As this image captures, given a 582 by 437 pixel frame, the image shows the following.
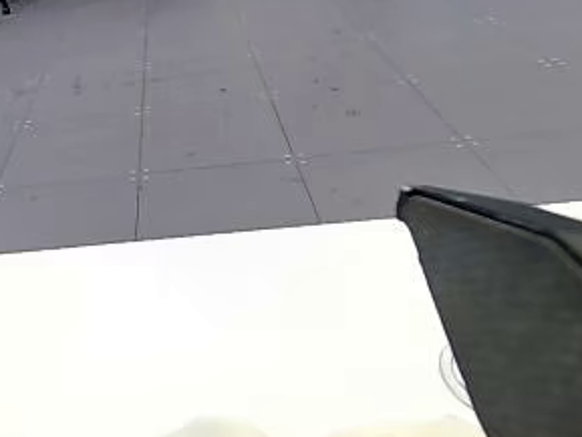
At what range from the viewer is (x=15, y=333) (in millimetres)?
364

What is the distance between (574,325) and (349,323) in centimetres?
30.8

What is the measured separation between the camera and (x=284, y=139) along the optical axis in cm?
179.6

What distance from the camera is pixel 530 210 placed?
0.083 metres

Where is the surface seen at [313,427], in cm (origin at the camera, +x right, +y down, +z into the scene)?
(1.0, 10.5, 32.0)

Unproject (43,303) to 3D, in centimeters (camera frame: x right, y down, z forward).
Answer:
(-16.4, 5.7, 38.5)

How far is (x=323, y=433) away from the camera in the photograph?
318 millimetres

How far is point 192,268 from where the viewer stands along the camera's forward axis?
413 mm

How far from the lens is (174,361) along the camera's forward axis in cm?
35.1

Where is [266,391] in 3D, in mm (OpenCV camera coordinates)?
(-14, 93, 337)

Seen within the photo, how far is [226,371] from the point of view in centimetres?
34.6

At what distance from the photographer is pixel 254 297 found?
1.290ft

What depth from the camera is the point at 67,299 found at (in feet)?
1.276
